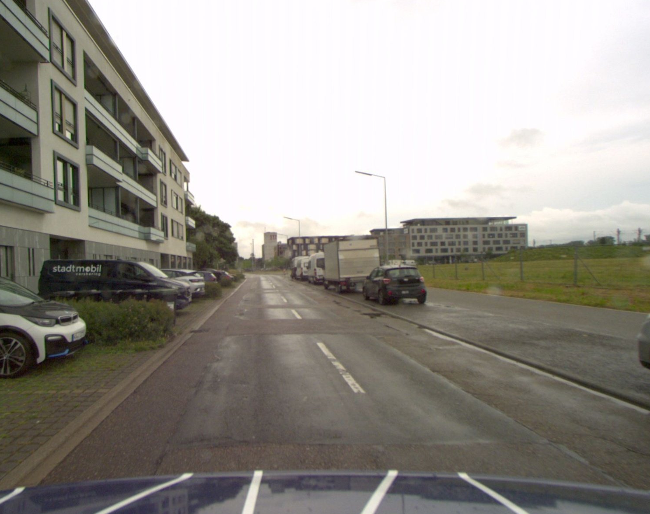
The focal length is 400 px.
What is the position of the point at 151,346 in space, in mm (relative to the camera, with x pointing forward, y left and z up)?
(7698, 3582, -1853)

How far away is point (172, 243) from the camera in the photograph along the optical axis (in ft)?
142

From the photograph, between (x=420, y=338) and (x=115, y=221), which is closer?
(x=420, y=338)

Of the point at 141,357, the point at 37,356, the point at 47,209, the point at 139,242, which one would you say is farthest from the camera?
the point at 139,242

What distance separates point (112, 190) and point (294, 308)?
20.2 m

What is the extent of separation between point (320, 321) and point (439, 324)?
3181mm

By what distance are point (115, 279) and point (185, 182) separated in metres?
43.8

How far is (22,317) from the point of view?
539 cm

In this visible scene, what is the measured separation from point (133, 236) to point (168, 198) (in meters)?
13.0

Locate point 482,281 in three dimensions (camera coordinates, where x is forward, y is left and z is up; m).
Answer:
(22.71, -8.11, -1.32)

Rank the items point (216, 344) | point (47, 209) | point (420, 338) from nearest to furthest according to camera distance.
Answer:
1. point (216, 344)
2. point (420, 338)
3. point (47, 209)

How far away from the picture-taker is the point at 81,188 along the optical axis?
2072cm

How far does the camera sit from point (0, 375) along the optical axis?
499cm

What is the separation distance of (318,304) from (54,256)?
1460cm

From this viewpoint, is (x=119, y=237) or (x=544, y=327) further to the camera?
(x=119, y=237)

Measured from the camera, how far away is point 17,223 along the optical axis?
14614 mm

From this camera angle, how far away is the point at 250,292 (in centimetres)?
2525

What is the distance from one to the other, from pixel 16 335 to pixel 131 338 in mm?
2438

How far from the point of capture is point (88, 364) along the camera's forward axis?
658 cm

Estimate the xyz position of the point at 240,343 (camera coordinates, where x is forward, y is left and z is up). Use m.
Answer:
(8.45, 1.87, -1.89)

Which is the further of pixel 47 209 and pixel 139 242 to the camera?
pixel 139 242

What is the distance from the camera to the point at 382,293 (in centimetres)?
1541

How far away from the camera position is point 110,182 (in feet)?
84.8
